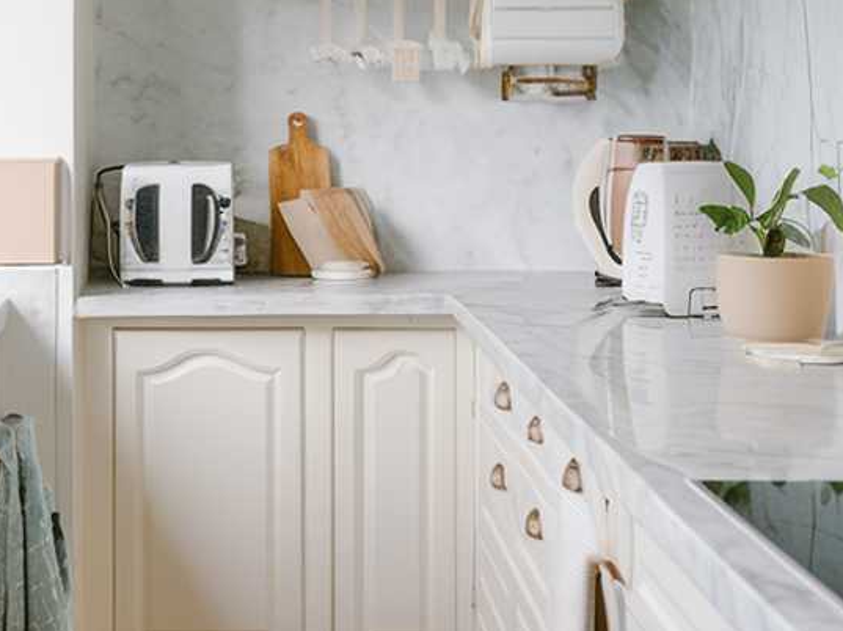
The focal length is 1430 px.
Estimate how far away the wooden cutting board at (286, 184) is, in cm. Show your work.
Opposite edges: (301, 112), (301, 278)
True size ≈ 35.5 cm
Apparent size = 278 − 112 = 166 px
Distance = focal length × true size / apparent size = 1430 × 35.5 / 166 = 305.8 cm
